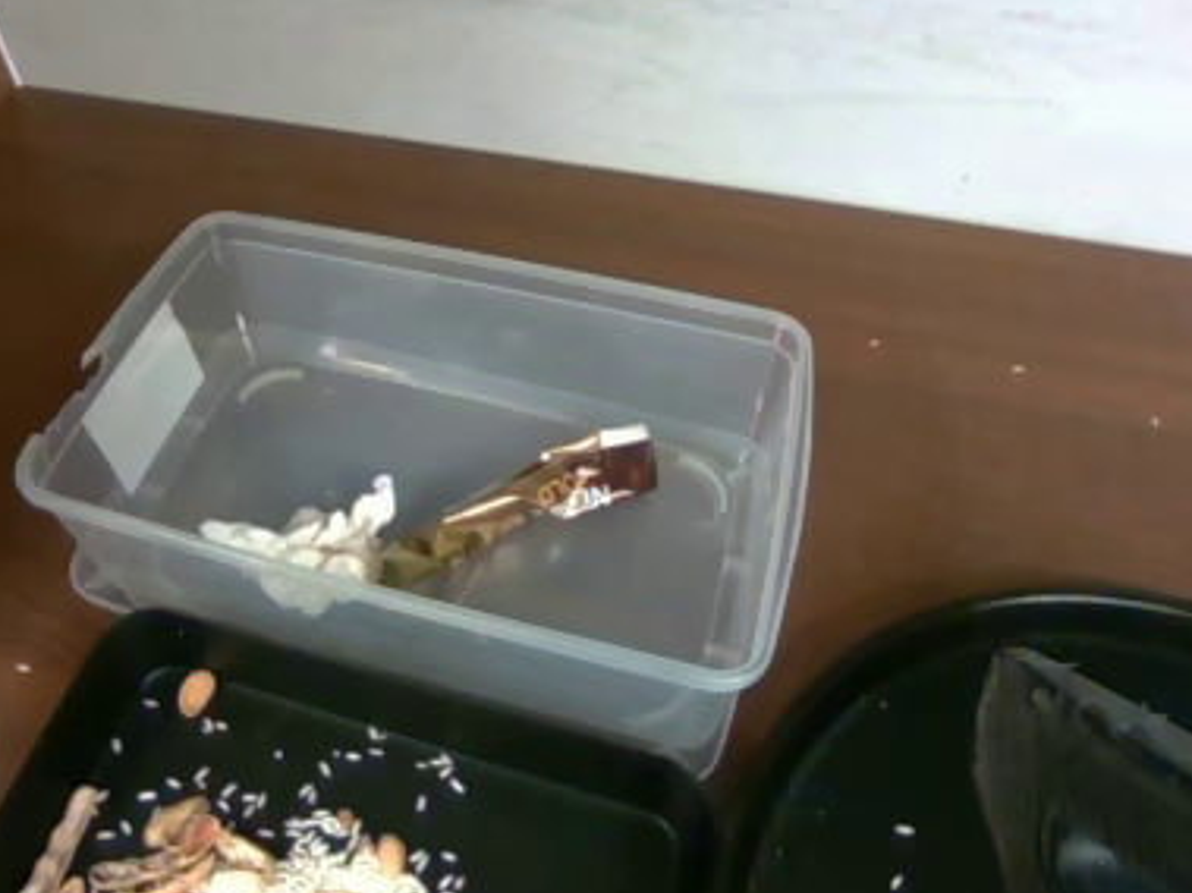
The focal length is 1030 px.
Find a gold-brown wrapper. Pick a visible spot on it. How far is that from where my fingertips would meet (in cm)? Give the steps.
Where the fingertips would meet: at (479, 713), depth ≈ 9.5 cm
Gold-brown wrapper: at (589, 473), depth ≈ 49.9 cm
Forward = object depth - fingertip depth = 49.9 - 9.5 = 40.4 cm
Right of the fingertips ≈ 5.0 cm
Down from the fingertips ≈ 2.6 cm
Total distance = √(forward² + right² + down²) = √(40.4² + 5.0² + 2.6²) = 40.8 cm
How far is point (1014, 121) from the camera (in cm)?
59.9
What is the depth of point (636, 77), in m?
0.65
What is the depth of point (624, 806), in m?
0.42
